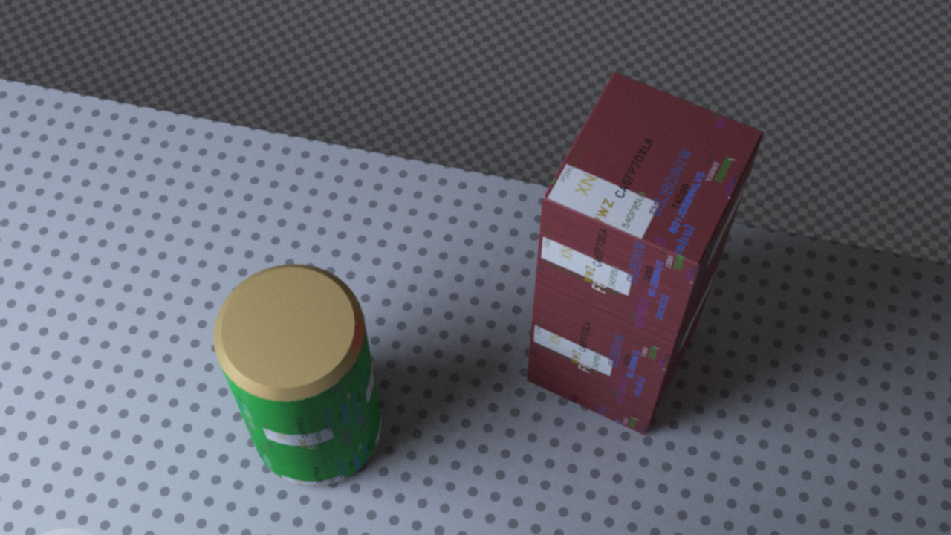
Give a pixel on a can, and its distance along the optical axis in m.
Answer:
[301,372], 0.560 m

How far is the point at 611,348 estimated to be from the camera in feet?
1.997

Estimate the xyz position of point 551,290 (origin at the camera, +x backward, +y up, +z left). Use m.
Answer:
(-0.588, -0.010, -0.034)

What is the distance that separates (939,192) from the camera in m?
1.601

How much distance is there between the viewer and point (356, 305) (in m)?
0.578

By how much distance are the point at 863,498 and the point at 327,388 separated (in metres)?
0.284

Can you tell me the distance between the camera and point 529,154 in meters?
1.628

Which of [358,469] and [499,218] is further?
[499,218]

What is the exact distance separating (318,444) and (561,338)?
0.410 feet

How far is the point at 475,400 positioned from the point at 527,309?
6.0cm

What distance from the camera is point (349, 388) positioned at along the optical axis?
578 mm

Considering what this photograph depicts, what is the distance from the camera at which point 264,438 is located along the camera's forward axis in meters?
0.612

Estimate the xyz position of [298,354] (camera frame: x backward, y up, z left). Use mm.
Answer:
(-564, -38, 76)

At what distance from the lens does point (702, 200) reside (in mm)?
524

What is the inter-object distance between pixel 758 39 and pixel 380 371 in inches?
45.49

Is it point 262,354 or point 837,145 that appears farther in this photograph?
point 837,145

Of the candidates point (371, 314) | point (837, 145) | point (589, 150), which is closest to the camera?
point (589, 150)

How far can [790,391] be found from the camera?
2.254 ft
